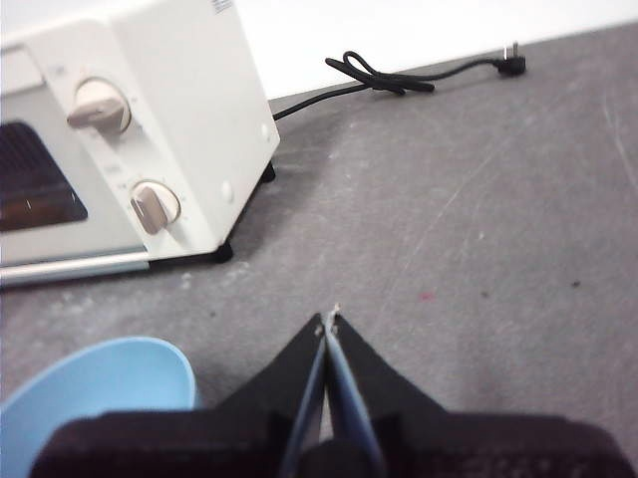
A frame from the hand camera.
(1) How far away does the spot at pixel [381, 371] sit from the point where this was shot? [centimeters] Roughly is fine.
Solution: 9 centimeters
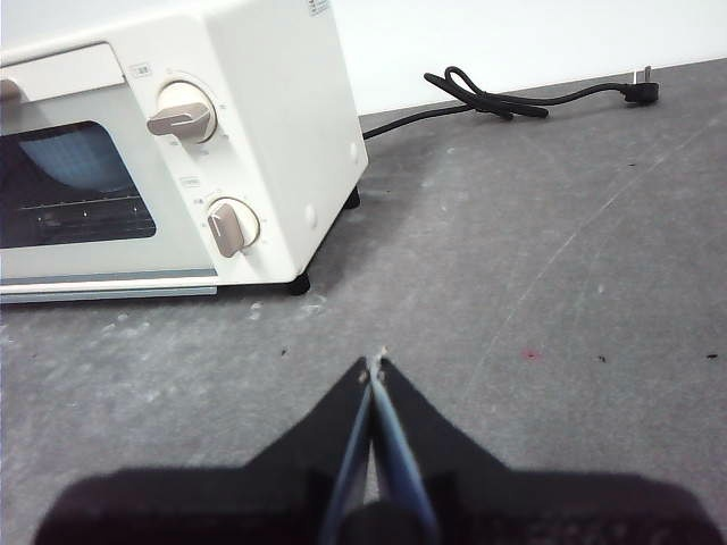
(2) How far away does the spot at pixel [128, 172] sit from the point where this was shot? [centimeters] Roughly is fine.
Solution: 34 centimeters
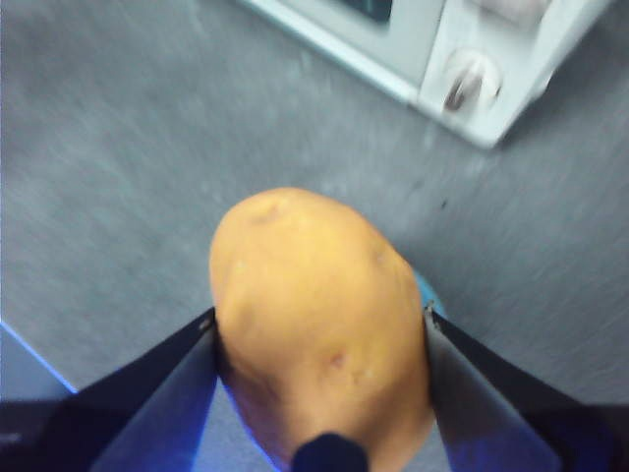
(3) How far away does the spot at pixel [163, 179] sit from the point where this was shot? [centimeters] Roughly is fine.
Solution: 34 centimeters
